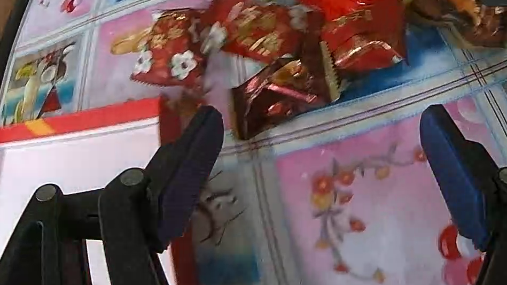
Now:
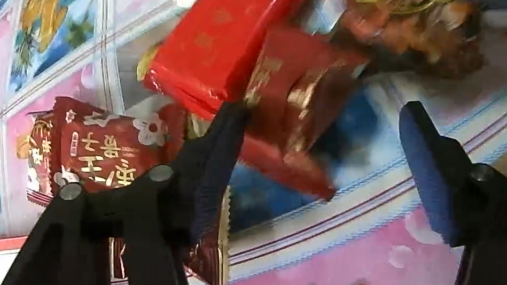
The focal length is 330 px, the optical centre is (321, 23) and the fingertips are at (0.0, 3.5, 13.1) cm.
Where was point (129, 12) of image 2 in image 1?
out of view
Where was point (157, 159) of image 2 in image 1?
[300, 39]
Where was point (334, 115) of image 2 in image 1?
[415, 37]
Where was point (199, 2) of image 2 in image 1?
out of view
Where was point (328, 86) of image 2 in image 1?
[415, 20]
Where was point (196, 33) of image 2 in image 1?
out of view
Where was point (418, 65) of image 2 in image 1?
[466, 23]
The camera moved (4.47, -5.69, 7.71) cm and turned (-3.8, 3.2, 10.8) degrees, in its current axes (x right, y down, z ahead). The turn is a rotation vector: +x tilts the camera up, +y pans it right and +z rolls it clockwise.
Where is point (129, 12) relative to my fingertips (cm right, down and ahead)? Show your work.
In image 1: out of view, so can't triangulate
Estimated depth: about 19.5 cm
Right of the camera: about -12.9 cm
Down from the camera: about -0.7 cm
Offset = (right, down, depth) - fingertips = (-12.9, -0.7, 19.5) - (0.0, 3.5, 13.1) = (-12.9, -4.2, 6.4) cm
Between the fingers? no
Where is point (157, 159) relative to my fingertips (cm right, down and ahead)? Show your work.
In image 1: (300, 39)
Lens distortion: too large to triangulate
Estimated depth: about 12.6 cm
Right of the camera: about -7.4 cm
Down from the camera: about 6.1 cm
Offset = (right, down, depth) - fingertips = (-7.4, 6.1, 12.6) - (0.0, 3.5, 13.1) = (-7.4, 2.6, -0.5) cm
Between the fingers? no
